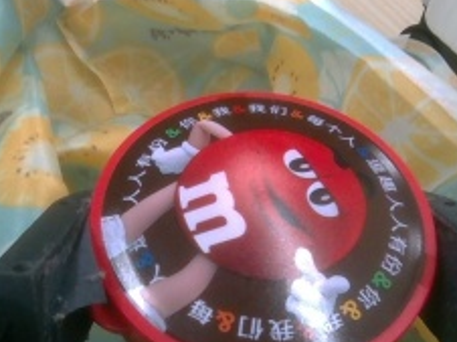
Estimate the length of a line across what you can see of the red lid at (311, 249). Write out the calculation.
Real span ≈ 5.5 cm
Endpoints: (96, 249), (433, 249)
Span in pixels = 433 − 96 = 337 px
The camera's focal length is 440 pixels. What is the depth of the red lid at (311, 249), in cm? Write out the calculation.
Distance = focal length × real span ÷ span in pixels = 440 × 5.5 ÷ 337 = 7.2 cm
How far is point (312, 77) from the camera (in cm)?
16.6
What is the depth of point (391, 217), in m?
0.072
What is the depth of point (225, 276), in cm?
6.7
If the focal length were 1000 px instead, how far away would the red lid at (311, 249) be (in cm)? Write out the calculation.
Distance = focal length × real span ÷ span in pixels = 1000 × 5.5 ÷ 337 = 16.3 cm
